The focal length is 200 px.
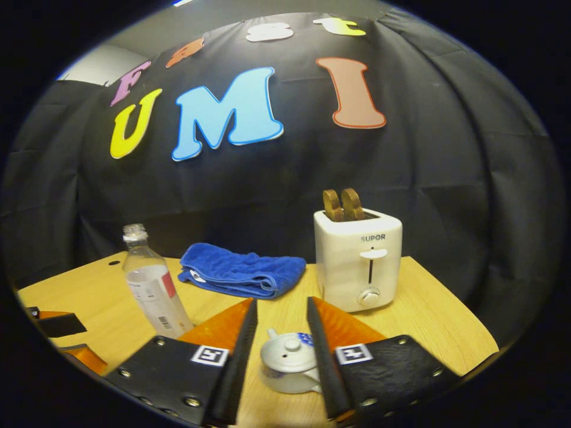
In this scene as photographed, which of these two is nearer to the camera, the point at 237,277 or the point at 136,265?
the point at 136,265

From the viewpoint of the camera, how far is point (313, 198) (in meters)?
0.476

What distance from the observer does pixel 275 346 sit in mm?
128

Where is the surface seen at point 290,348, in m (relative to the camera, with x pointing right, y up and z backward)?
(0.005, -0.124, -0.118)

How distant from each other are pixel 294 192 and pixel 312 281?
24.9 centimetres

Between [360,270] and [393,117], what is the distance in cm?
49.1

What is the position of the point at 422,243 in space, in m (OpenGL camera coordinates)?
(0.385, -0.090, -0.426)

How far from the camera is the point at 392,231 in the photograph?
22.8 cm

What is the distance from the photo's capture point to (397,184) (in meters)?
0.439

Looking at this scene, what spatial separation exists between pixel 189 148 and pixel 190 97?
0.231m

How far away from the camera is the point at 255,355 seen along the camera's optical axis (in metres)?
0.176

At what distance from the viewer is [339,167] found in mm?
457

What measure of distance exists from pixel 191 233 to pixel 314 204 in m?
0.384

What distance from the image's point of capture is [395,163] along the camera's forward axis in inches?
17.06

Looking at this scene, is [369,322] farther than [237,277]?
No

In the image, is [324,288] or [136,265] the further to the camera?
[324,288]

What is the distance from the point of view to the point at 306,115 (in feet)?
1.438

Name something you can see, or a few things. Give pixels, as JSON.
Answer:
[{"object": "light wooden table", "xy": [434, 321]}]
